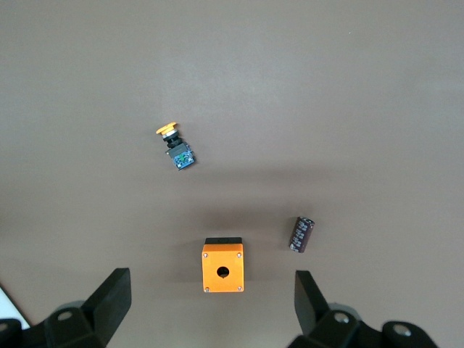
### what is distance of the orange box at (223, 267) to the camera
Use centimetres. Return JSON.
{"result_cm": 50.2}

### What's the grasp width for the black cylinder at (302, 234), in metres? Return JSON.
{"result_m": 0.033}

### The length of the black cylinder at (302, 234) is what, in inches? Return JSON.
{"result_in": 2.6}

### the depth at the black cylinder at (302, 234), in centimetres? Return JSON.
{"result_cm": 51.5}

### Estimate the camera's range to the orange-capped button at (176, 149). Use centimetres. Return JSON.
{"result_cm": 48.7}

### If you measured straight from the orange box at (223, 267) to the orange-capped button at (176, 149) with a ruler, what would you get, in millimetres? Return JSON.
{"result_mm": 225}

